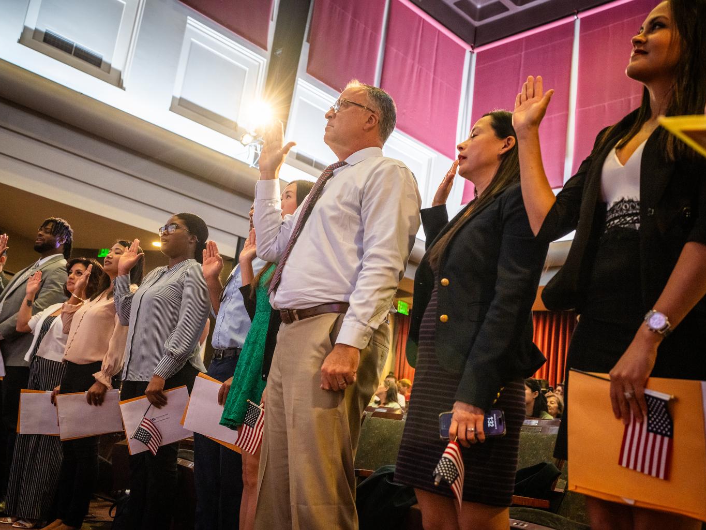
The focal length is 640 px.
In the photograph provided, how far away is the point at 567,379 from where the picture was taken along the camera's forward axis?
48.1 inches

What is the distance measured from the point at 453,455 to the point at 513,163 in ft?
2.96

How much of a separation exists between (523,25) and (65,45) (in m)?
6.82

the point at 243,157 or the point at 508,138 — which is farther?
the point at 243,157

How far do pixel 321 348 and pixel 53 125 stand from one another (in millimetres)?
5643

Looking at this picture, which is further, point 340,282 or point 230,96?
point 230,96

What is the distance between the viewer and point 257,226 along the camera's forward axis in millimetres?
2265

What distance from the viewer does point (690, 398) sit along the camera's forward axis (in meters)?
1.03

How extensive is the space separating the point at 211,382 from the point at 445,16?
9.03 m

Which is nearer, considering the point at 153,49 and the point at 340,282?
the point at 340,282

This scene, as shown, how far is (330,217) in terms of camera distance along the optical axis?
6.46 feet

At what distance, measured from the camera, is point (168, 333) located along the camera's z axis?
10.6 feet

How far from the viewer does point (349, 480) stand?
5.75ft

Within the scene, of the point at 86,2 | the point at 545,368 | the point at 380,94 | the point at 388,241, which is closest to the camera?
the point at 388,241

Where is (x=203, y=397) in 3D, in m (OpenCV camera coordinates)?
(-0.63, 0.55, 2.67)

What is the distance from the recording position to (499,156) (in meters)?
1.90

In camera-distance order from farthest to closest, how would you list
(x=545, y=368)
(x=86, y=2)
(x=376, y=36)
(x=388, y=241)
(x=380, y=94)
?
(x=545, y=368), (x=376, y=36), (x=86, y=2), (x=380, y=94), (x=388, y=241)

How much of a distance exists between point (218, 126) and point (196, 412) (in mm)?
5451

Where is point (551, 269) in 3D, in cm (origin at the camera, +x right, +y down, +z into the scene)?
(287, 7, 928)

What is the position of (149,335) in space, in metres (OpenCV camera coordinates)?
(-1.01, 0.35, 3.18)

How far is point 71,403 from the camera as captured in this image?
3348 millimetres

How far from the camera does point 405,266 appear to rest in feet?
6.40

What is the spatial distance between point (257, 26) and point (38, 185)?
3298mm
